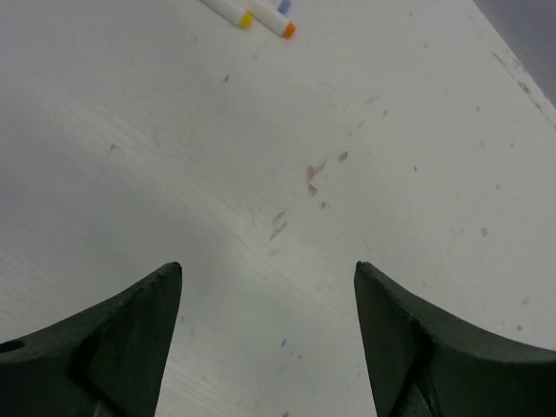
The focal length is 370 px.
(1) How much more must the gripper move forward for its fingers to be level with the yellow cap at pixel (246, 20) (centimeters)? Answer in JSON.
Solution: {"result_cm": 19.6}
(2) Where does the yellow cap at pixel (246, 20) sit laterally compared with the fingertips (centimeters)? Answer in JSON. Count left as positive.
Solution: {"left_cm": 2.4}
